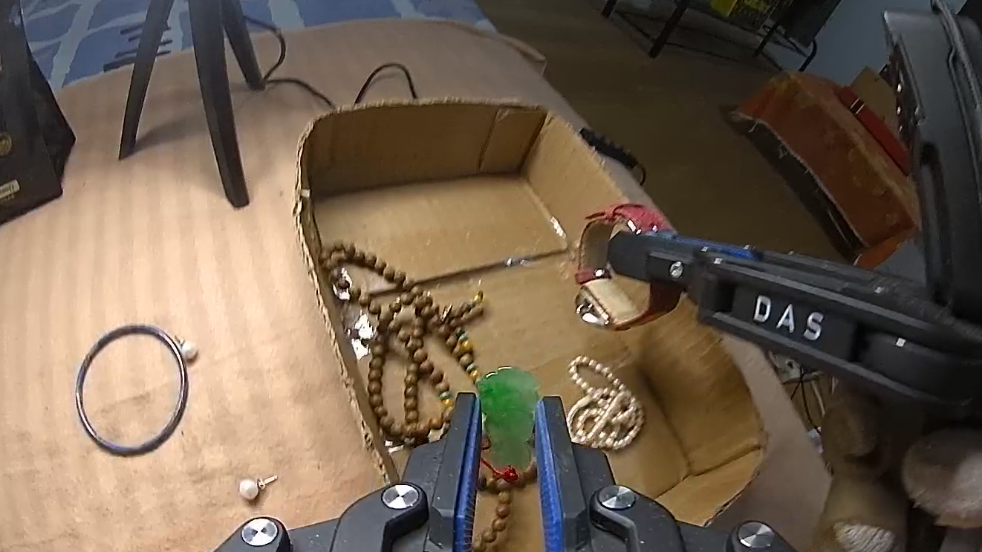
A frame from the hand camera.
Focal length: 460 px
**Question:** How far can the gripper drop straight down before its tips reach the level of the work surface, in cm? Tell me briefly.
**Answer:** The tips are 9.6 cm up.

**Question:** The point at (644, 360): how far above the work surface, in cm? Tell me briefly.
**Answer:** Its height is 1.5 cm.

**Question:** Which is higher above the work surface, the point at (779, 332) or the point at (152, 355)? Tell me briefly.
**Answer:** The point at (779, 332) is higher.

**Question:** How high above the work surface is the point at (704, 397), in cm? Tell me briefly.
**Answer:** It's 4.1 cm up.

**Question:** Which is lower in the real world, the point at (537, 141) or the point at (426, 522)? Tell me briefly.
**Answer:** It's the point at (537, 141).

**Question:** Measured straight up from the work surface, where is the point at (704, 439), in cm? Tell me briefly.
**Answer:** It's 2.8 cm up.

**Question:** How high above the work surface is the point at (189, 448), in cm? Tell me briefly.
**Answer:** Its height is 0.0 cm.

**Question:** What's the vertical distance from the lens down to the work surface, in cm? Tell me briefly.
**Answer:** The camera is at 21.7 cm.

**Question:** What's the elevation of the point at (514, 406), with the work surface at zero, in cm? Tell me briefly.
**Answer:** Its height is 11.1 cm.

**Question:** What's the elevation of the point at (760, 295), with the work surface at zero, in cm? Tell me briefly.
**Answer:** It's 16.0 cm up.

